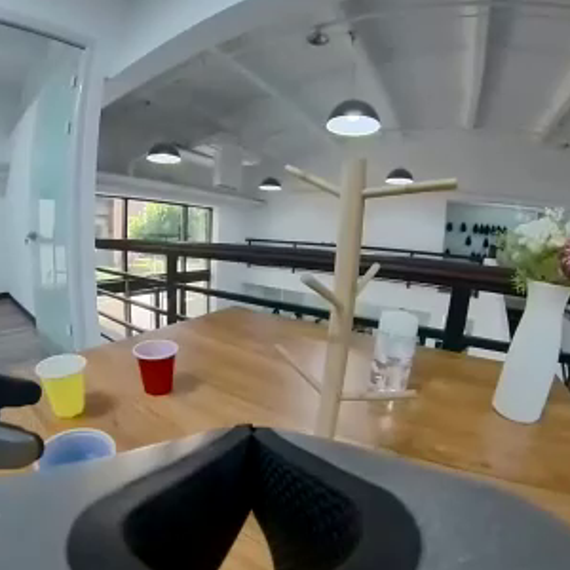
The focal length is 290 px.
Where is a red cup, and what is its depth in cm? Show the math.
Location: (158, 354)
Endpoints: (155, 341), (155, 394)
Apparent span = 394 − 341 = 53 px
Actual span ≈ 8.9 cm
Depth = focal length × actual span / apparent span = 290 × 8.9 / 53 = 48.7 cm
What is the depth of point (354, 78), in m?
3.361
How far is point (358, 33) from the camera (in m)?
2.382
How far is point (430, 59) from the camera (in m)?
2.752
